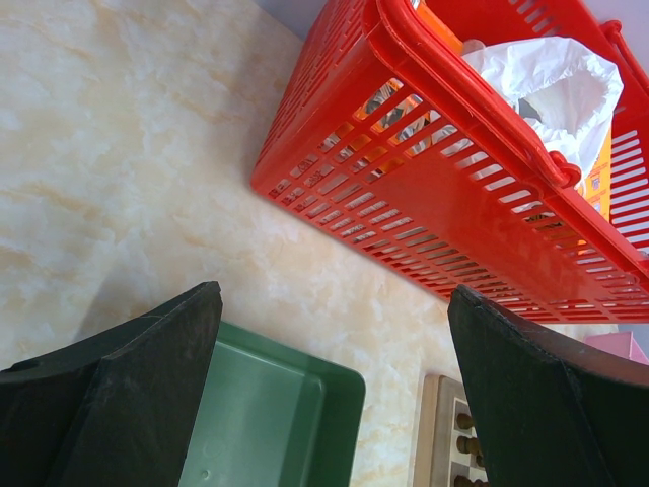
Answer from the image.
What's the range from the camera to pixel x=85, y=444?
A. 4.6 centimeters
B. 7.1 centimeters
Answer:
B
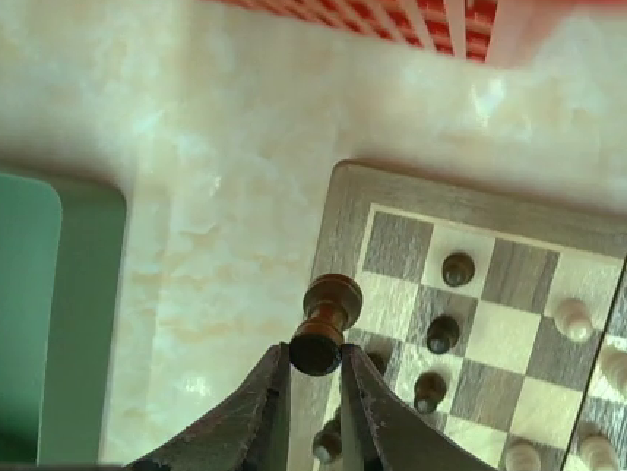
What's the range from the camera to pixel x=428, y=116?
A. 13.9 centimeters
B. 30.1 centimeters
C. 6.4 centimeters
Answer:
B
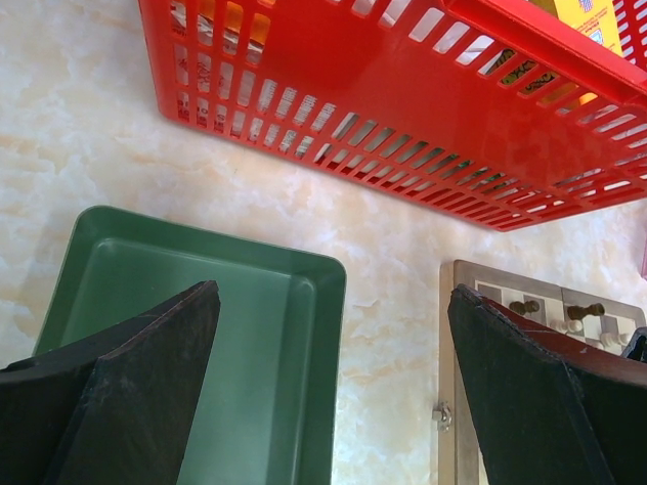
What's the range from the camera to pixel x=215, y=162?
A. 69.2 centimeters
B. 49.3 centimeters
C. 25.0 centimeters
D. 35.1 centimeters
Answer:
D
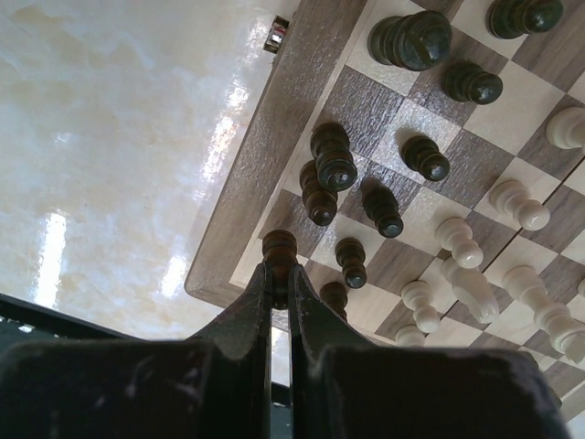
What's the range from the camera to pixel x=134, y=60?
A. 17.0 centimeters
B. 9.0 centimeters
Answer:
A
